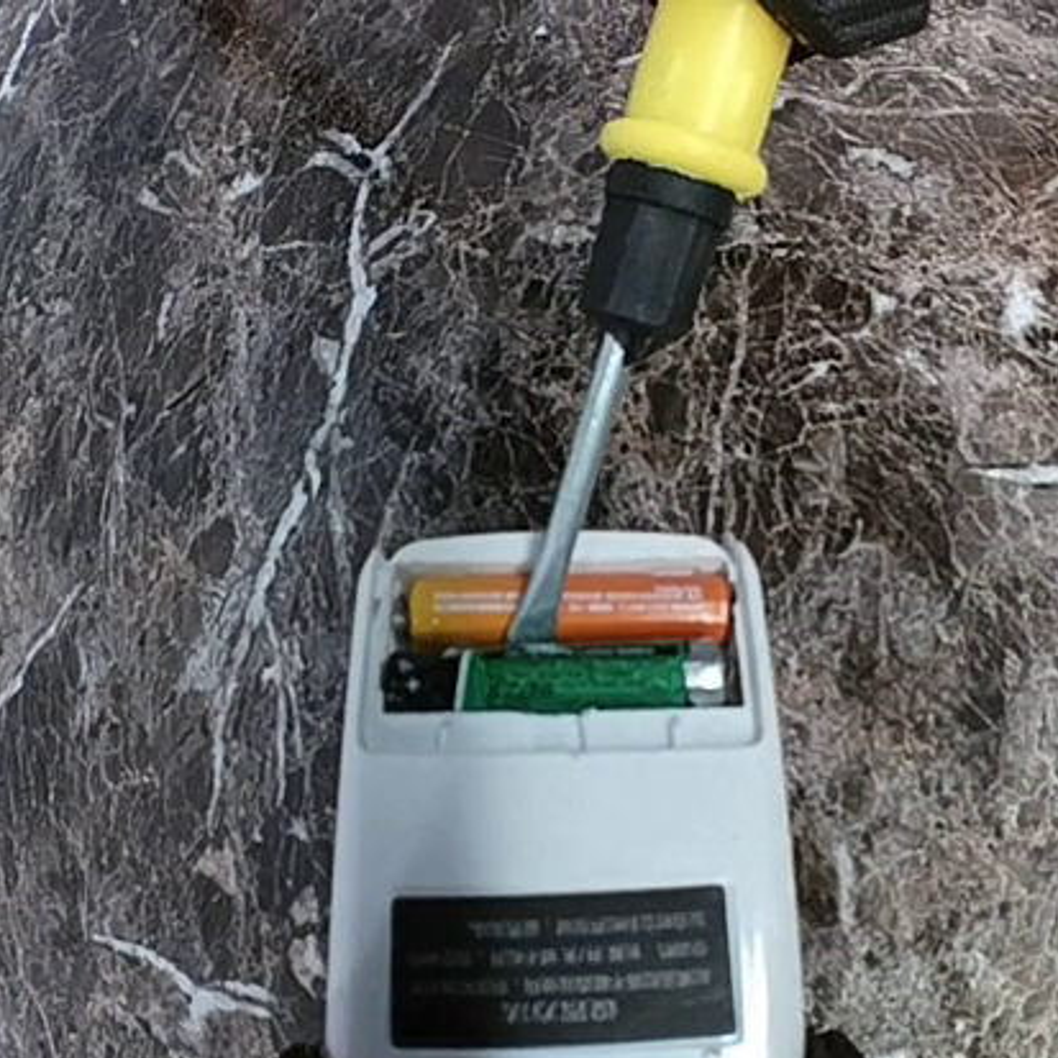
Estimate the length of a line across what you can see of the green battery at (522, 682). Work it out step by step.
Real span ≈ 4.3 cm
Endpoints: (385, 687), (725, 675)
Apparent span = √((725 − 385)² + (687 − 675)²) = 340 px
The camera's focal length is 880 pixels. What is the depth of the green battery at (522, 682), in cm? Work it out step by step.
Distance = focal length × real span / apparent span = 880 × 4.3 / 340 = 11.1 cm
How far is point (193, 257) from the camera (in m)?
0.240
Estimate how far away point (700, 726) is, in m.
0.103
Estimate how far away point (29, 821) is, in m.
0.243
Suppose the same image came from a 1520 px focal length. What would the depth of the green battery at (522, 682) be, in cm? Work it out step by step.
Distance = focal length × real span / apparent span = 1520 × 4.3 / 340 = 19.2 cm
